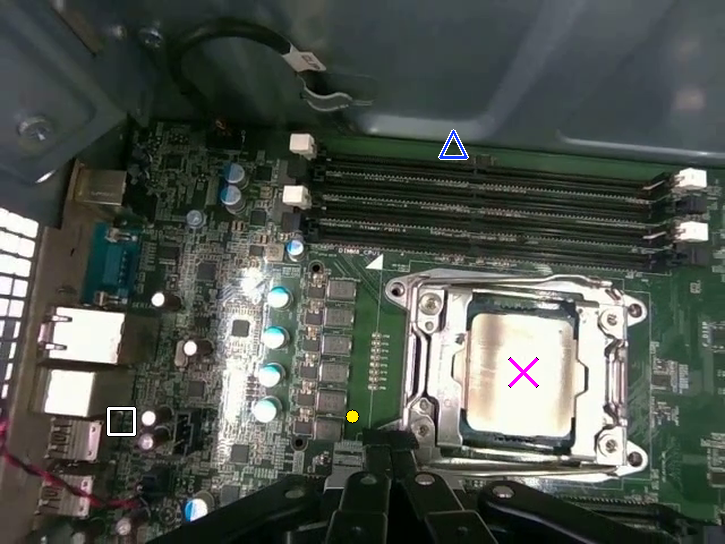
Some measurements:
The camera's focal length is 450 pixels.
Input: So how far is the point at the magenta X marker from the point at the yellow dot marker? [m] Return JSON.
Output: {"value_m": 0.067}
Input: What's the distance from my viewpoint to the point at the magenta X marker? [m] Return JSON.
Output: {"value_m": 0.167}
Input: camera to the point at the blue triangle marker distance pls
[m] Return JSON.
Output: {"value_m": 0.187}
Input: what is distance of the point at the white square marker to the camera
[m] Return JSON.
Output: {"value_m": 0.166}
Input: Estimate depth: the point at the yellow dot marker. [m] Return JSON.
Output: {"value_m": 0.171}
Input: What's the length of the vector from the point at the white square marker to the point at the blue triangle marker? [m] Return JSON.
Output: {"value_m": 0.170}
